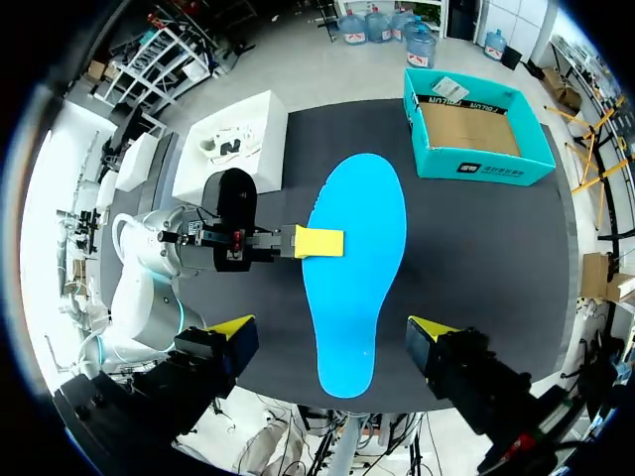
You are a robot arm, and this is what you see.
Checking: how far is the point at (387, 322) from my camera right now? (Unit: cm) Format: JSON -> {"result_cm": 48.9}
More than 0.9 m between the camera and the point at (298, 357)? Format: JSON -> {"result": false}
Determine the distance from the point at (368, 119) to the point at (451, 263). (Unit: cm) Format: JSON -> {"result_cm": 48.4}
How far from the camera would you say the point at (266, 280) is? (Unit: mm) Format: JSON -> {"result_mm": 577}
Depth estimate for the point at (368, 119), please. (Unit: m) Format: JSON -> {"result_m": 0.558}
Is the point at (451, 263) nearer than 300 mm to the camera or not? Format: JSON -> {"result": false}
